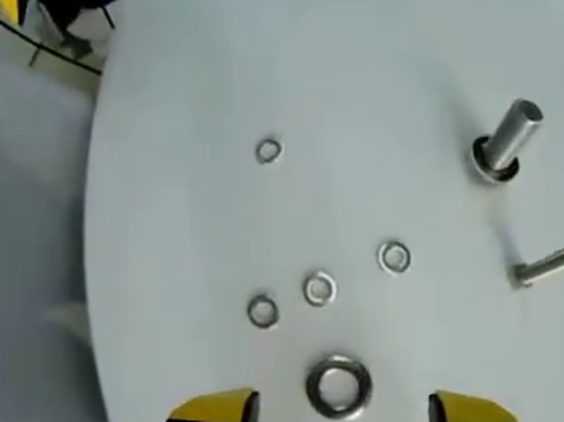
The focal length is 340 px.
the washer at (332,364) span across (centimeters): 3.5
